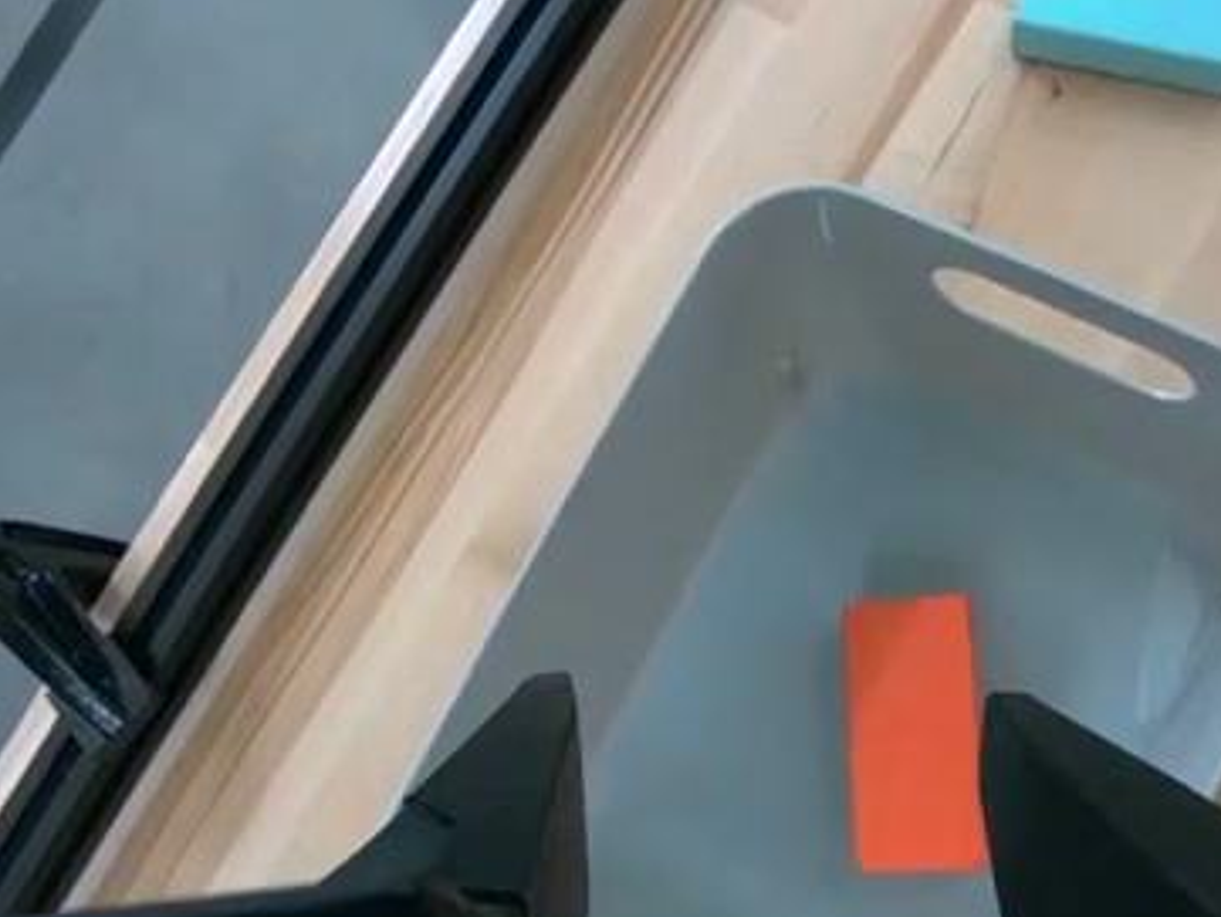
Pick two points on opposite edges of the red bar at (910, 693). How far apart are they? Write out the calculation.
True span ≈ 6.1 cm
Edges: (906, 596), (918, 869)
Span in pixels = sqrt((918 - 906)^2 + (869 - 596)^2) = 273 px
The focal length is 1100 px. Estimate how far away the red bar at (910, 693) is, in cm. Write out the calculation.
Distance from the camera = focal length * true span / span in pixels = 1100 * 6.1 / 273 = 24.6 cm
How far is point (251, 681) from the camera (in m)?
0.314
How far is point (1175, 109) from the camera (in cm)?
29.0
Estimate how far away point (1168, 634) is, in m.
0.266
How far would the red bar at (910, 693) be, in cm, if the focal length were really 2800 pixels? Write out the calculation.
Distance from the camera = focal length * true span / span in pixels = 2800 * 6.1 / 273 = 62.6 cm
